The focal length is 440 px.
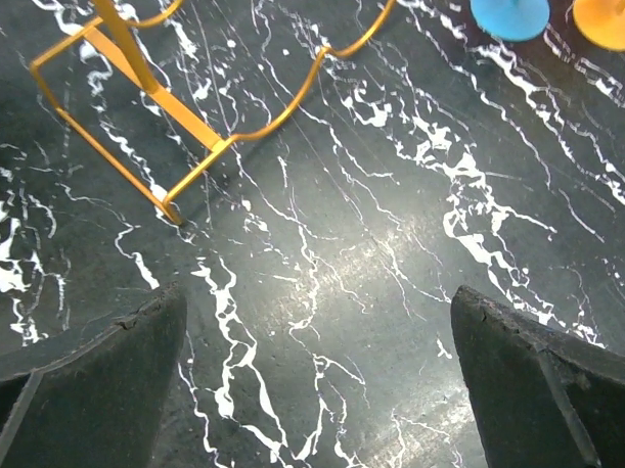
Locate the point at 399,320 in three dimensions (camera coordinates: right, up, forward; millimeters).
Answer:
(65, -64, 324)

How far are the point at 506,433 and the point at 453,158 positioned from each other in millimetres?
292

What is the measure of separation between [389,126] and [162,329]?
29.2 centimetres

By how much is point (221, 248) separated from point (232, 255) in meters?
0.010

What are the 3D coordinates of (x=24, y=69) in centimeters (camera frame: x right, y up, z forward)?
(-24.7, 14.1, 38.3)

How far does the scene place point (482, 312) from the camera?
11.9 centimetres

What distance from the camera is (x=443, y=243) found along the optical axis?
342 mm

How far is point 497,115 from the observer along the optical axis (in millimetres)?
376

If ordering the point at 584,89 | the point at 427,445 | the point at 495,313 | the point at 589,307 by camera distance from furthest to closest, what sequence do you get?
the point at 584,89 → the point at 589,307 → the point at 427,445 → the point at 495,313

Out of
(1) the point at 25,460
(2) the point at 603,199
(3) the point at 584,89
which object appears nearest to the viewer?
(1) the point at 25,460

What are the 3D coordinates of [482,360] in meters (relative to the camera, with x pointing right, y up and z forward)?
(0.046, -0.034, 0.118)

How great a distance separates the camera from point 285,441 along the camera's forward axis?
30.0 cm

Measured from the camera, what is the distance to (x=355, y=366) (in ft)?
1.033

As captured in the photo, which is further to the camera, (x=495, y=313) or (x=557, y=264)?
(x=557, y=264)

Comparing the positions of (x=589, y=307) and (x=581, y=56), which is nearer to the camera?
(x=589, y=307)

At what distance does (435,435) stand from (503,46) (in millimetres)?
338

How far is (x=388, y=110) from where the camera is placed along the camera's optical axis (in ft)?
1.234

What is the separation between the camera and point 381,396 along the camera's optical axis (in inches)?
12.15

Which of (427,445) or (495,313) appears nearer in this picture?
(495,313)

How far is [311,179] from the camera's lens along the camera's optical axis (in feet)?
1.170

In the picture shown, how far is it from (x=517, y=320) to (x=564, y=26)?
41.4cm

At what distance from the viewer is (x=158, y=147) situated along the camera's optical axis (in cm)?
36.3

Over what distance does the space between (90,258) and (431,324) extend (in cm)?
26.0
